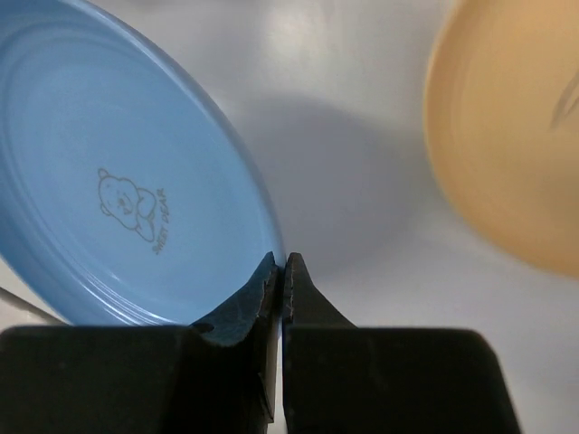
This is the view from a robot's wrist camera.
### what is distance between point 542,74 and point 280,58
Give it in inches. A rough figure will do.
7

### Determine whether point 542,74 is positioned farther from the camera than point 280,58. Write 1 for yes and 0 for no.
0

### Any idea how far point 214,189 is from point 551,398 (inches)? A rough figure will do.
12

### What's the depth to point 101,306 (inches)? A rough figure will do.
8

